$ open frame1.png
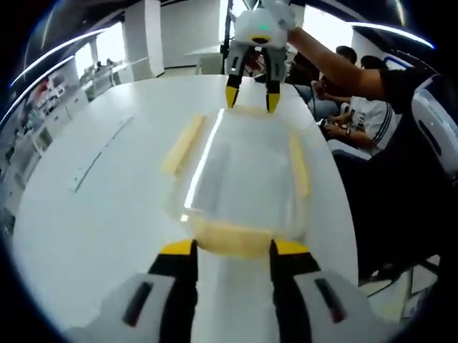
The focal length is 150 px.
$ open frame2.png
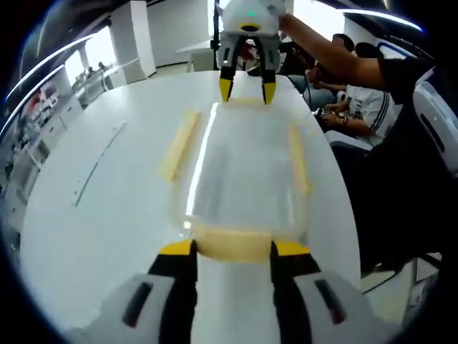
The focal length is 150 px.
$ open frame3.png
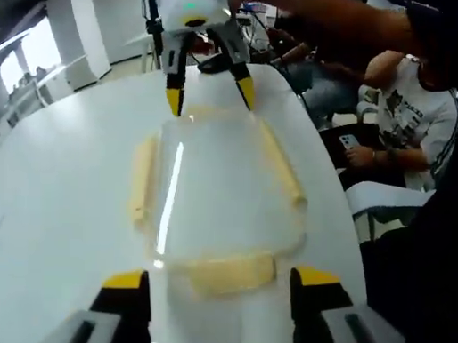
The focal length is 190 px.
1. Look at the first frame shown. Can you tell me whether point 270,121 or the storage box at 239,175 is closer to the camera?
The storage box at 239,175.
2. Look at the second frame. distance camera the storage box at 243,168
Its depth is about 0.261 m.
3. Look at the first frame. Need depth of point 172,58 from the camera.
3.530 m.
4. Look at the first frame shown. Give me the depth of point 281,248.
The depth is 0.091 m.
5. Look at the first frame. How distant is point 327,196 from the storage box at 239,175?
approx 0.170 m
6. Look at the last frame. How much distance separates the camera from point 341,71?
Looks like 0.799 m.
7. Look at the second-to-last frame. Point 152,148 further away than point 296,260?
yes
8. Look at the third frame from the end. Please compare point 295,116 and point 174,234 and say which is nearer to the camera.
It's point 174,234.
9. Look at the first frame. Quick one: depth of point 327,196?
That's 0.233 m.
